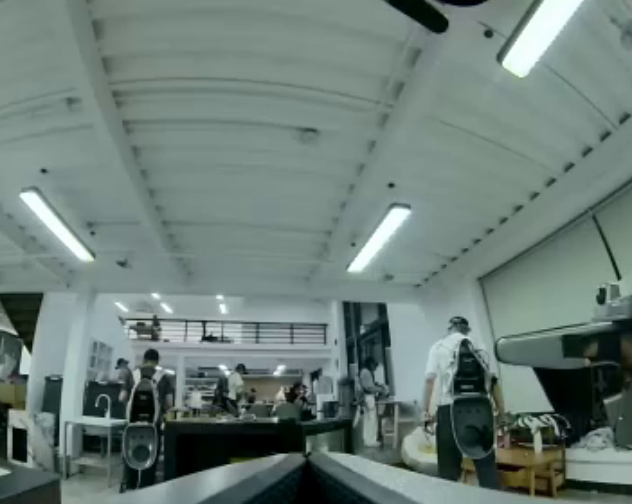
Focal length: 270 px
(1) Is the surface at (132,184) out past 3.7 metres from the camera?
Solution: nope
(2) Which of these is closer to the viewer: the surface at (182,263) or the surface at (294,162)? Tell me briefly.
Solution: Pretty sure it's the surface at (294,162).
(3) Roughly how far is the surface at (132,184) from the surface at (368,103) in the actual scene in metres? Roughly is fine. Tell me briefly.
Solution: About 1.9 metres.
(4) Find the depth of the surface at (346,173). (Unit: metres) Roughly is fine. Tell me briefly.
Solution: It's roughly 2.5 metres from the lens.
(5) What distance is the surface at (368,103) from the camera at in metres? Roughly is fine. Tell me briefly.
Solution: It's roughly 1.9 metres from the lens.
